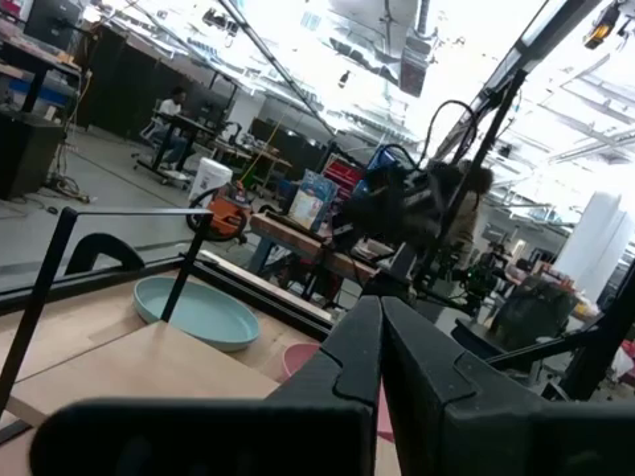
Give me the range from the camera to the shelf near column 144, row 374.
Around 0.37 m.
Give the depth of pixel column 326, row 79 relative to the camera.
Around 4.87 m.
hey which is further back, pixel column 581, row 247 or pixel column 266, row 28
Pixel column 266, row 28.
